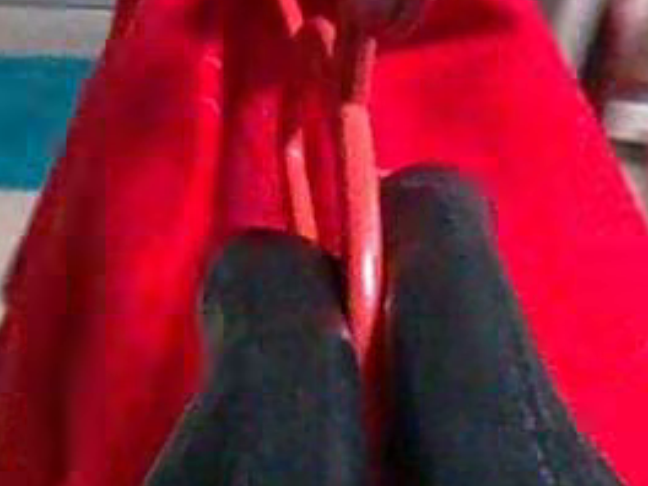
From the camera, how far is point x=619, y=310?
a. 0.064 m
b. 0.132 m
b
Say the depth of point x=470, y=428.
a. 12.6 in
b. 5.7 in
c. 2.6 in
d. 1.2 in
c
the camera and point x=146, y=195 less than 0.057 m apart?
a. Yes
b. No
b
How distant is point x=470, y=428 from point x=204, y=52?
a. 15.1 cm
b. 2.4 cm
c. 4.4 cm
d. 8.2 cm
d
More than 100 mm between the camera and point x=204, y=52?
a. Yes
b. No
a
